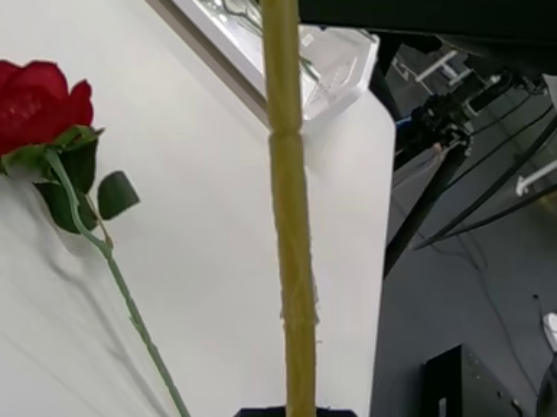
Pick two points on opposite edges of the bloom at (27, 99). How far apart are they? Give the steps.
Actual size ≈ 5.4 cm
Edge pixels: (26, 65), (30, 143)
Size in the image = √((30 - 26)² + (143 - 65)²) = 78 px
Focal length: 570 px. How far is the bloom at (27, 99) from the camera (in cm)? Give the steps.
Distance = focal length × actual size / size in the image = 570 × 5.4 / 78 = 39.5 cm
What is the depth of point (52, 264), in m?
0.39
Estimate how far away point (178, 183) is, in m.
0.54
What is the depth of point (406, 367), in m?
2.13
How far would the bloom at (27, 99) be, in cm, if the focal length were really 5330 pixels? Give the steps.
Distance = focal length × actual size / size in the image = 5330 × 5.4 / 78 = 369.0 cm
